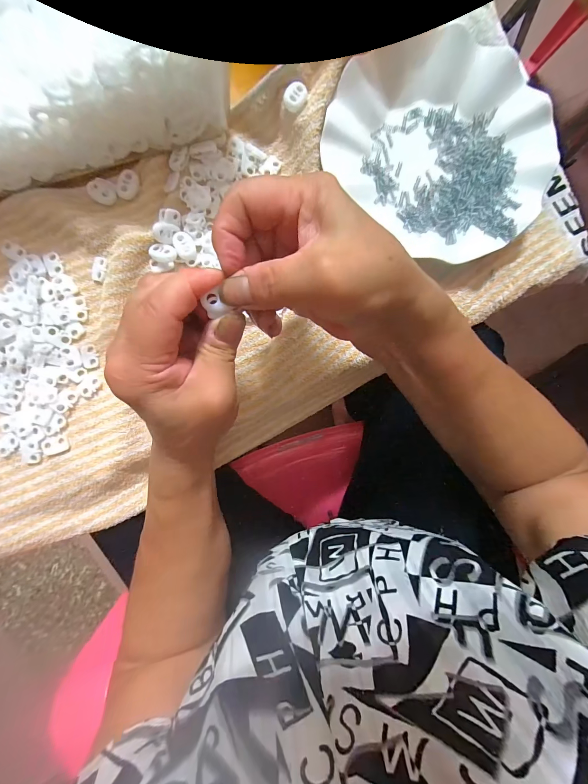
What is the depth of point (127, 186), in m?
0.24
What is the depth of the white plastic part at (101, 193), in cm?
24.4
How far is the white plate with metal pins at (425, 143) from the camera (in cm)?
25.2
